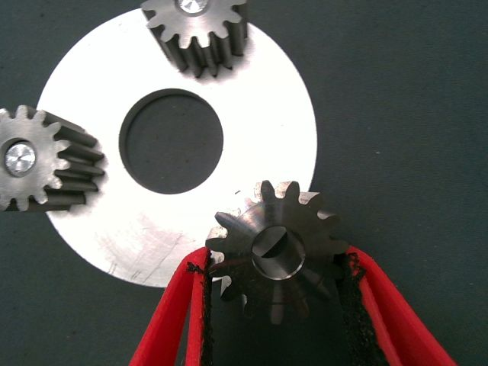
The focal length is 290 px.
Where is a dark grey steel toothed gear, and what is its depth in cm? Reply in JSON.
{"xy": [299, 251], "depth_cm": 8.7}
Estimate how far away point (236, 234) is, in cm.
8.4
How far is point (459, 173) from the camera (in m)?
0.146
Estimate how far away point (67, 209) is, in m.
0.139
